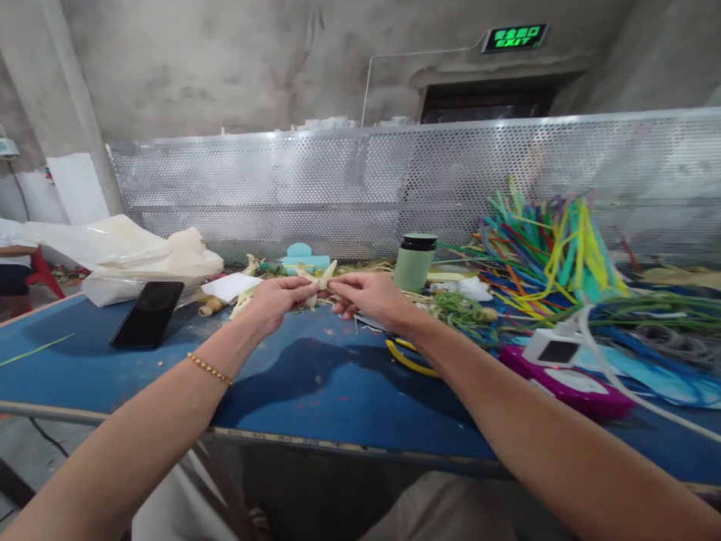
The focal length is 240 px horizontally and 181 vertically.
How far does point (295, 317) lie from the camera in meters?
0.451

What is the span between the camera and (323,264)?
2.361ft

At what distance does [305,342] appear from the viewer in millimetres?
377

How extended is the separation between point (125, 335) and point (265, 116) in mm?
2391

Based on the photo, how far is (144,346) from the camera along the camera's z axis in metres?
0.282

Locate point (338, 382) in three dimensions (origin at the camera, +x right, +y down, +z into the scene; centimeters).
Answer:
(-2.6, 18.5, 30.7)

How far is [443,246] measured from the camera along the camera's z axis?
2.811 feet

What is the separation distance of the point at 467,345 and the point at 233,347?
0.233 metres

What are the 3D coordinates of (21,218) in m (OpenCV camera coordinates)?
(-3.983, -0.859, 1.679)

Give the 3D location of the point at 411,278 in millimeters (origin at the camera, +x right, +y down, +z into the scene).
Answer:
(105, 24, 613)

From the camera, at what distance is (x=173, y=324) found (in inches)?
14.06

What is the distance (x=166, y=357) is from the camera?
0.276 metres

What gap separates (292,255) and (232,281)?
0.271 meters

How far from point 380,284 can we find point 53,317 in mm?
628

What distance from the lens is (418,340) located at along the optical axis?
0.945 ft

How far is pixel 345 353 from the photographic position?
371mm
